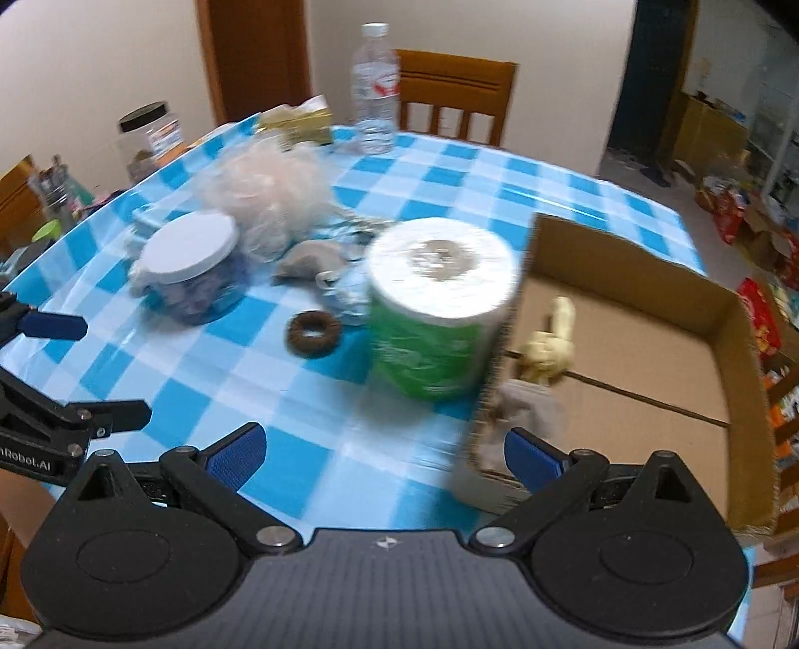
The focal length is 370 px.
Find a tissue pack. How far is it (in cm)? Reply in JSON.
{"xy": [300, 120], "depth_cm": 54.1}
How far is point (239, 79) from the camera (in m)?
1.769
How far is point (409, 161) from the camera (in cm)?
54.0
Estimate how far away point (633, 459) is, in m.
0.233
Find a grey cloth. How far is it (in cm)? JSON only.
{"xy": [530, 405], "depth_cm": 23.3}
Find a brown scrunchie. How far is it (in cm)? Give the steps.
Position in the image: (313, 333)
Opposite edges: (309, 359), (316, 310)
Span in pixels = √((316 − 309)² + (359 − 310)²) = 49 px
Actual span ≈ 4.3 cm
Distance from the camera = focal length × actual span ÷ span in pixels = 370 × 4.3 ÷ 49 = 32.5 cm
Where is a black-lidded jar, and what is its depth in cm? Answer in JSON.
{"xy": [150, 133], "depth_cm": 44.7}
